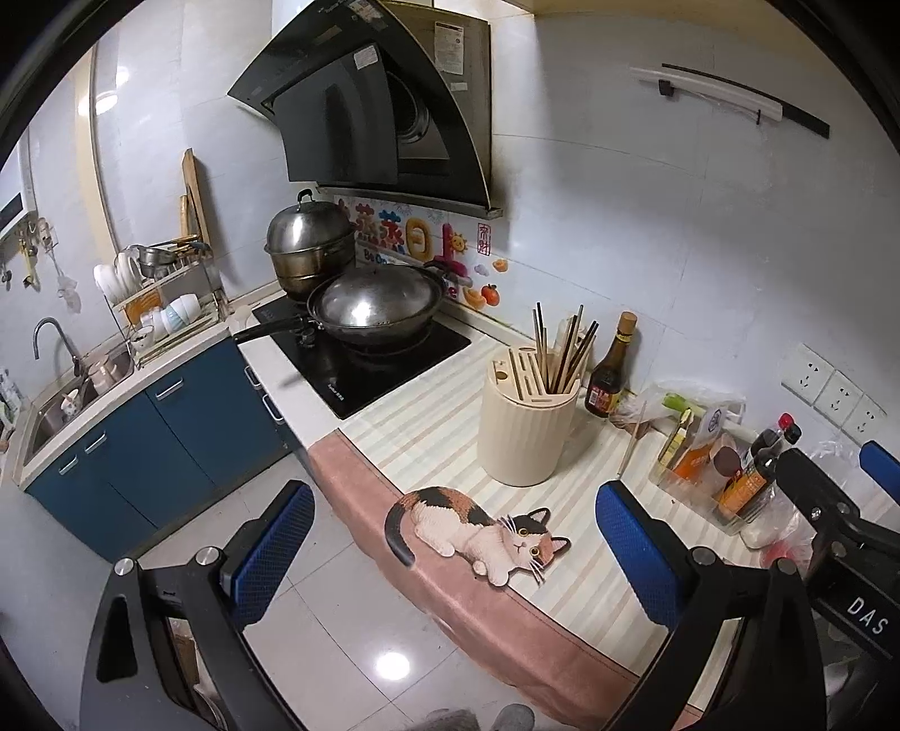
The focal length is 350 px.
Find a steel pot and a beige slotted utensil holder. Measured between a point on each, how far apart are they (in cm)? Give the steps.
Steel pot: at (310, 244), depth: about 89.4 cm
Beige slotted utensil holder: at (523, 427), depth: about 48.3 cm
Offset in the image plane: about 69.7 cm
Depth offset = 89.4 - 48.3 = 41.1 cm
Total distance = sqrt(offset in the image plane^2 + depth offset^2) = sqrt(69.7^2 + 41.1^2) = 80.9 cm
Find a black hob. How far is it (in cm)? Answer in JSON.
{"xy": [348, 377], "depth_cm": 80.7}
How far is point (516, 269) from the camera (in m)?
0.771
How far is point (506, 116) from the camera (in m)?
0.556
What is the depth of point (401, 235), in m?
1.017
